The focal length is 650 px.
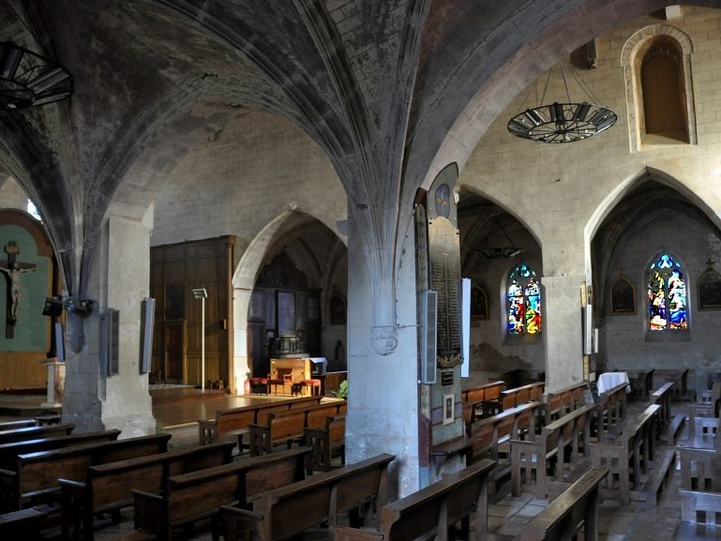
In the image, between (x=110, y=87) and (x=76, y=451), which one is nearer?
(x=76, y=451)

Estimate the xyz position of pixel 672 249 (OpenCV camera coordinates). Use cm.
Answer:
(893, -59, 1849)

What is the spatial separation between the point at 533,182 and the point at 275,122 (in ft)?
21.4

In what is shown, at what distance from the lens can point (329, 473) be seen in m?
4.45

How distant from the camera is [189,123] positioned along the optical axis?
861 centimetres

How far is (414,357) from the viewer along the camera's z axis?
6.10 m

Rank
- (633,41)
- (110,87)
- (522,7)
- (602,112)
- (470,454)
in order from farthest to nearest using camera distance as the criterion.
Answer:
(633,41), (602,112), (110,87), (470,454), (522,7)

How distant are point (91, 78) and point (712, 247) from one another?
16510 millimetres

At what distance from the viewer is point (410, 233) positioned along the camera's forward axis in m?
6.27

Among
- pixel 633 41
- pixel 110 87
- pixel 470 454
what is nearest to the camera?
pixel 470 454

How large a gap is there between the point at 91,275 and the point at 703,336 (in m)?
15.9

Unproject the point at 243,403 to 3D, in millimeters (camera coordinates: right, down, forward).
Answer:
(-2473, 2813, 13809)

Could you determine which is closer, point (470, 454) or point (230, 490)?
point (230, 490)

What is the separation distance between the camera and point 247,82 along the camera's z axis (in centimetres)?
757

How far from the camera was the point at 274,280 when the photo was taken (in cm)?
2047

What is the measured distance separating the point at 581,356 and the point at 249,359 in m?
9.48

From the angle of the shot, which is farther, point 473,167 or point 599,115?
point 473,167

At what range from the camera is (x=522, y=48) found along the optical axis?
228 inches

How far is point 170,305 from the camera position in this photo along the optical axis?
17635 mm

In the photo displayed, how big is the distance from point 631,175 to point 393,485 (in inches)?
370

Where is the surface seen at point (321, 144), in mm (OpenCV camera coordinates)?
(-408, -1304, 6773)

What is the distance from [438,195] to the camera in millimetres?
6504

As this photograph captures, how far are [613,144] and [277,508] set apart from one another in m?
11.5
